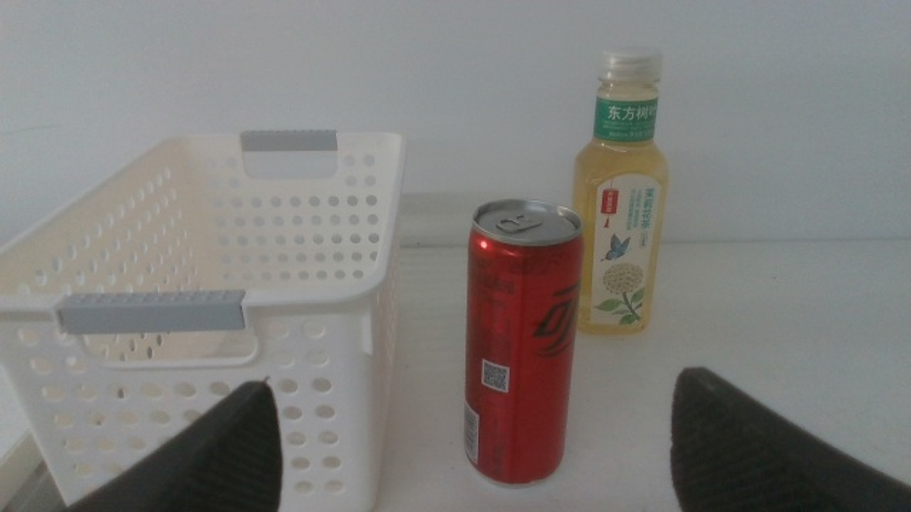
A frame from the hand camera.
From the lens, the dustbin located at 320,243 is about 53 cm away.
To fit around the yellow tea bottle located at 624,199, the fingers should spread 6 cm.
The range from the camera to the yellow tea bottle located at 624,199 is 43 cm.
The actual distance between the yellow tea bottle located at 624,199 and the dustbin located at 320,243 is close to 24 cm.
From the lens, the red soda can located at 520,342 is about 31 cm away.
